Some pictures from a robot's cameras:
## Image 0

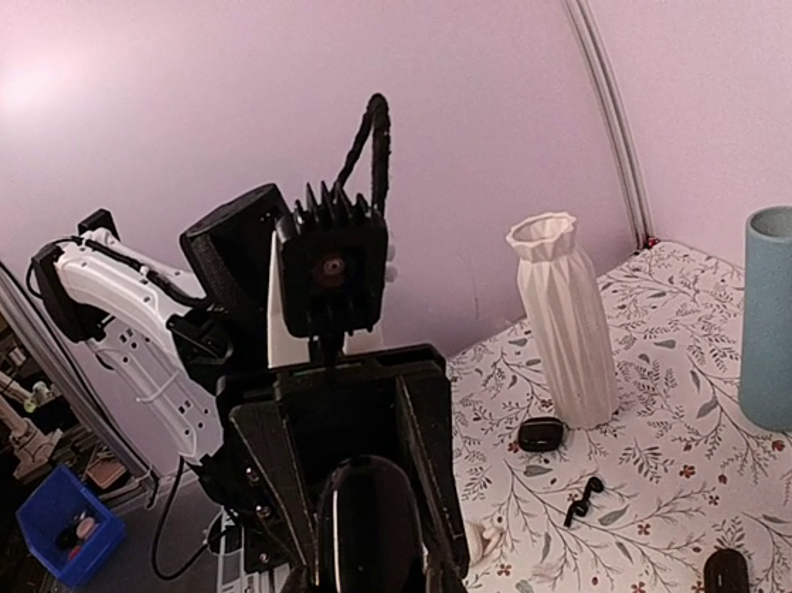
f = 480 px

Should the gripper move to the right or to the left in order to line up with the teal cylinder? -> right
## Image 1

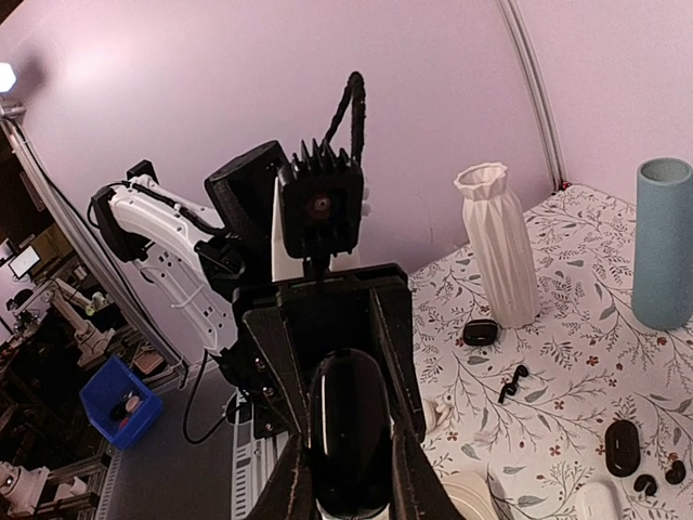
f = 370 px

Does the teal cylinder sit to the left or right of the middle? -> right
